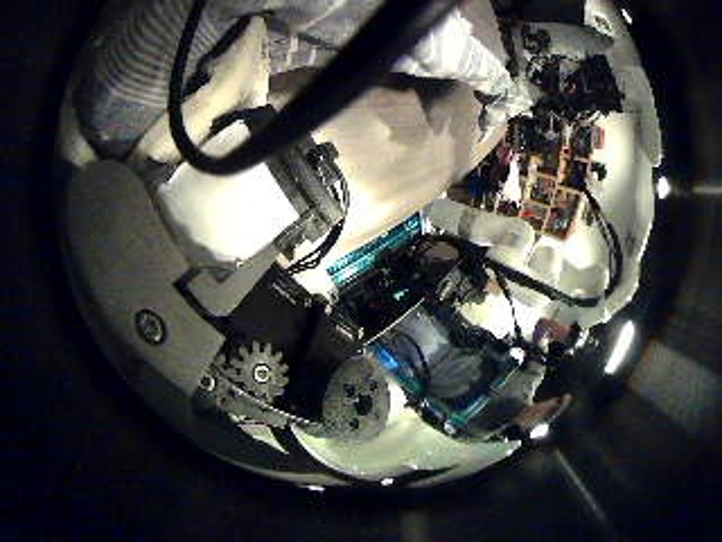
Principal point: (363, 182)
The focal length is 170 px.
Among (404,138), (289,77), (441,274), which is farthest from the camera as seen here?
(441,274)

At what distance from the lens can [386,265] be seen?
46.6 cm

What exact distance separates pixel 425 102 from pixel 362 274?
0.45 metres

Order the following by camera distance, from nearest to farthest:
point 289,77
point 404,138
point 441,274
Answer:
point 289,77 < point 404,138 < point 441,274

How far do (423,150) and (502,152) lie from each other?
1.63m

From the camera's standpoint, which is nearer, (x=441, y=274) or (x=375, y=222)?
(x=375, y=222)

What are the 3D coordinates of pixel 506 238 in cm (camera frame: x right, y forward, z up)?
(34.3, 32.1, -13.4)

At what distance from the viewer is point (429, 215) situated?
50.5 centimetres

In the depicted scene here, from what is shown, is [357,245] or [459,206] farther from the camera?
[459,206]

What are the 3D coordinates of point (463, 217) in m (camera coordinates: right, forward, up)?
(0.273, 0.421, -0.096)

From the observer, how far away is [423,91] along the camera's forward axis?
29.2 cm

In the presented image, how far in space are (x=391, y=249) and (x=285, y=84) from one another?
472 millimetres

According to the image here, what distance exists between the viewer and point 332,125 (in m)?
0.22

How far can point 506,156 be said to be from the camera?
4.371 feet

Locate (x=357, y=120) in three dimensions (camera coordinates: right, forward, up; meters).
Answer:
(-0.009, 0.237, 0.089)

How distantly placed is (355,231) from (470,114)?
1.428ft

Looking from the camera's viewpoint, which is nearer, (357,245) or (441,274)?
(357,245)

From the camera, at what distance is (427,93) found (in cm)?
30.0

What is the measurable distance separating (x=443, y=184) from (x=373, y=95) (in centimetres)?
27.6

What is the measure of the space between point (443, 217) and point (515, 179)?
1.45 meters

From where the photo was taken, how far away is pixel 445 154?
1.235 ft

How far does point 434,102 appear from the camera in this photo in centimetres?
31.5

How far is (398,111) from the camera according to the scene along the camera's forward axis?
271mm
